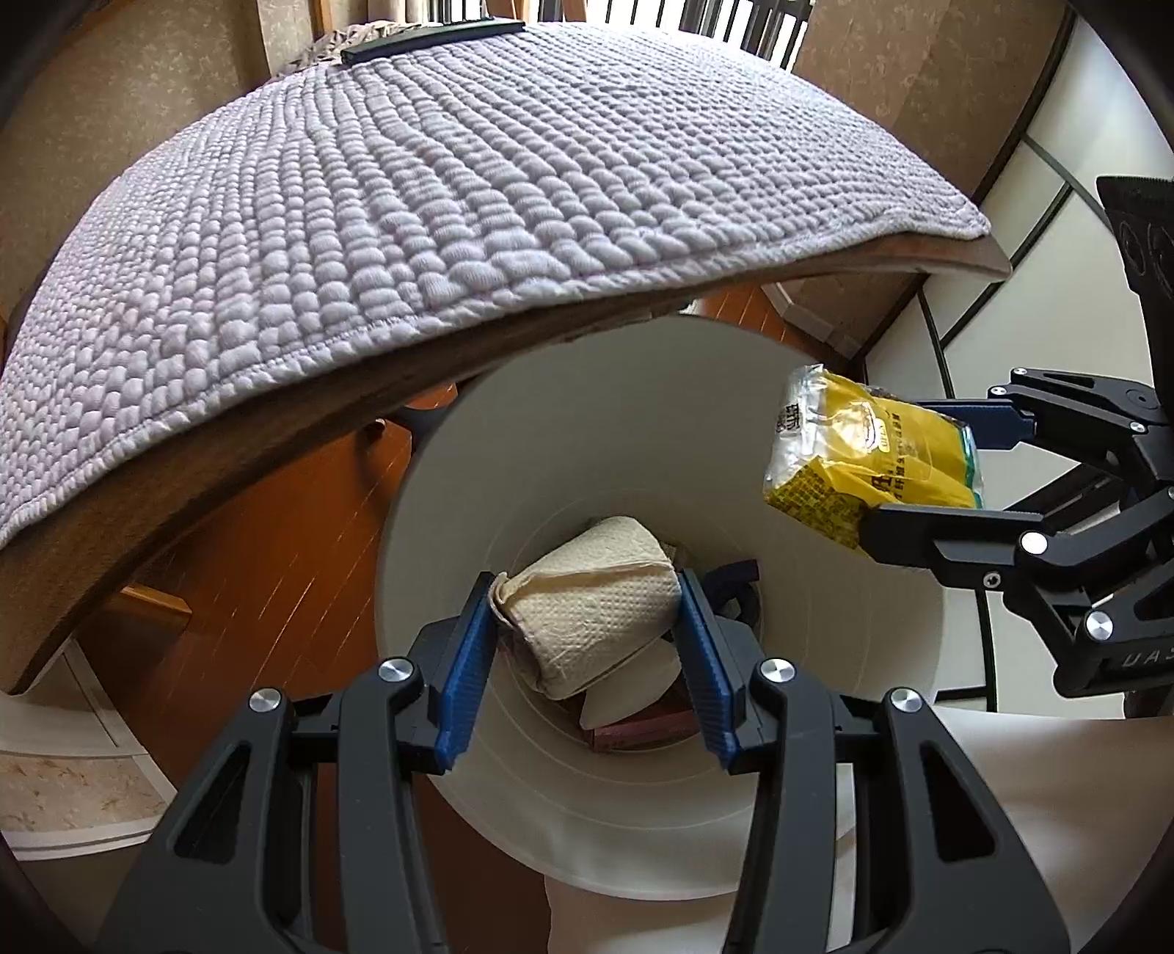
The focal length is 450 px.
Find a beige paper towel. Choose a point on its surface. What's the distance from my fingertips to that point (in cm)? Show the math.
Where the fingertips would meet: at (582, 596), depth ≈ 13.1 cm
Beige paper towel: at (585, 607), depth ≈ 9.8 cm
Ahead = object depth - fingertip depth = 9.8 - 13.1 = -3.3 cm
Right of the fingertips ≈ 0.1 cm
Down from the fingertips ≈ -0.6 cm
Total distance = sqrt(ahead^2 + right^2 + down^2) = sqrt((-3.3)^2 + 0.1^2 + (-0.6)^2) = 3.4 cm
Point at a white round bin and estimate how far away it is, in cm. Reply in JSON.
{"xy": [650, 422], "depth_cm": 23.3}
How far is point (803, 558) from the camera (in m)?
0.295
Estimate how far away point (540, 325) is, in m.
0.110
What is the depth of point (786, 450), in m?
0.118
